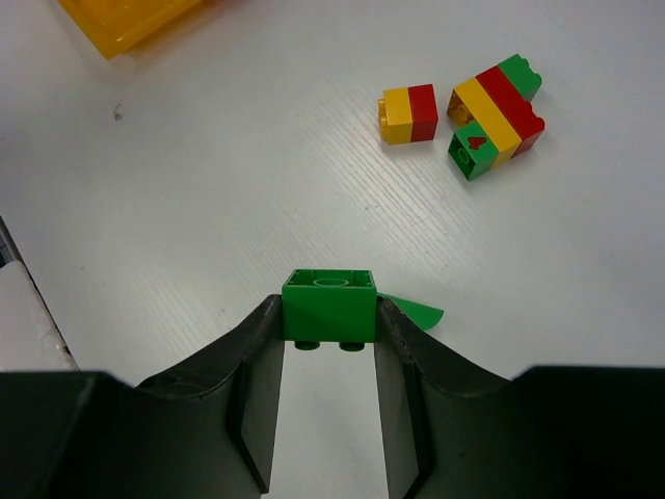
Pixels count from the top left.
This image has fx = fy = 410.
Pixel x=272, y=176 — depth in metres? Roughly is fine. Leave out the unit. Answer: 0.34
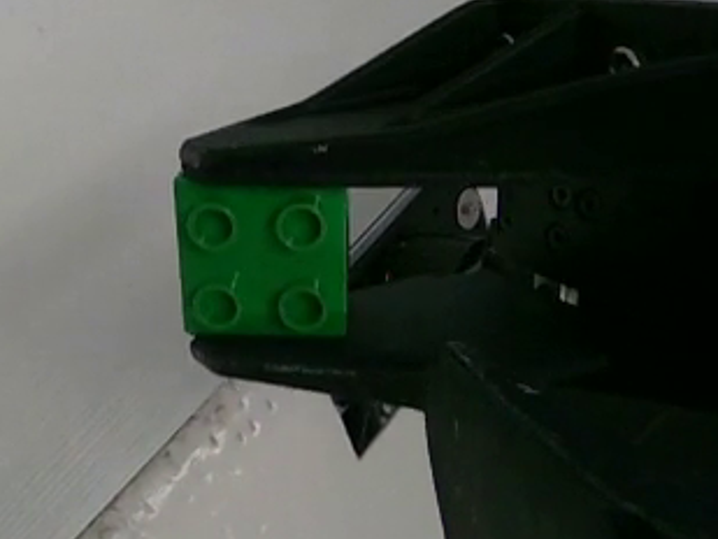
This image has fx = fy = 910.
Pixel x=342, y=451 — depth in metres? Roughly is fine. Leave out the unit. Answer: 0.60
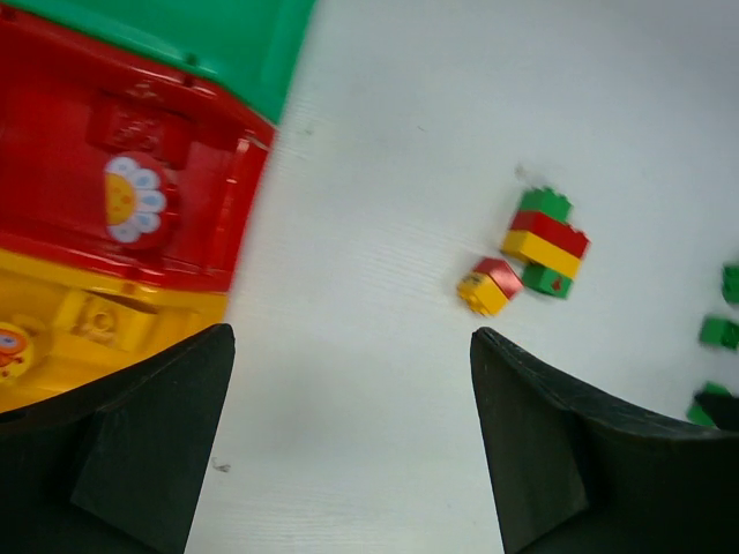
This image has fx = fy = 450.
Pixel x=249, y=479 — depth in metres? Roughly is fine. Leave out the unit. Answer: 0.37
